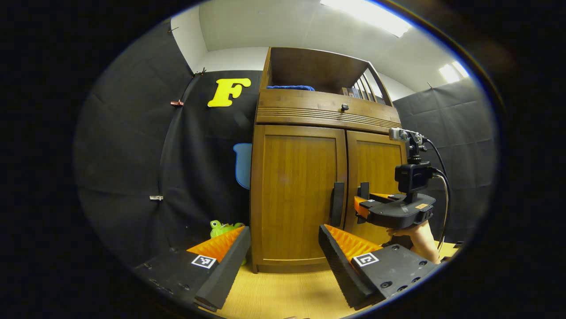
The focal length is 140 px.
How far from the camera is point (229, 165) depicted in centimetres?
85.4

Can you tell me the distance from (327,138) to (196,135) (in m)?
0.82

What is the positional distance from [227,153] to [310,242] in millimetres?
734

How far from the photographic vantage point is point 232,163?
86.0cm

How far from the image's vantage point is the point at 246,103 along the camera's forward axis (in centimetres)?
92.2

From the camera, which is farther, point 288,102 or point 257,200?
point 288,102

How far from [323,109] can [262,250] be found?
57.7cm

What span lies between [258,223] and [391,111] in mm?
716

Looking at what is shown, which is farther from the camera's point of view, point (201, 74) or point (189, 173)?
point (201, 74)

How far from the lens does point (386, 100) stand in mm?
484

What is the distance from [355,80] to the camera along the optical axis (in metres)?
0.74

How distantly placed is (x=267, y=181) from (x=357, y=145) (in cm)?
31.8

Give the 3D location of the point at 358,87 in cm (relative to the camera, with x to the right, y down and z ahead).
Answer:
(54.7, -59.8, 76.3)

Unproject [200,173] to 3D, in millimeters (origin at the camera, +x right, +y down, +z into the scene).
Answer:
(-515, 83, 803)

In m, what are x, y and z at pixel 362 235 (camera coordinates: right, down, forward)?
(0.290, 0.301, 0.380)

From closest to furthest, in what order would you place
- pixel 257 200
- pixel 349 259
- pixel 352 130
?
pixel 349 259, pixel 257 200, pixel 352 130

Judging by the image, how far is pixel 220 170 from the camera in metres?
0.84

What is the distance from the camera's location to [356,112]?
43.9cm

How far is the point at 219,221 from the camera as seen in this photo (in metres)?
0.80

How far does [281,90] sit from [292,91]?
4.0 centimetres

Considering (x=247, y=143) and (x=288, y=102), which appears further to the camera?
(x=247, y=143)

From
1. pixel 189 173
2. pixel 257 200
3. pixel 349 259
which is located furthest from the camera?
pixel 189 173

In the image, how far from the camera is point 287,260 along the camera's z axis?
379 mm
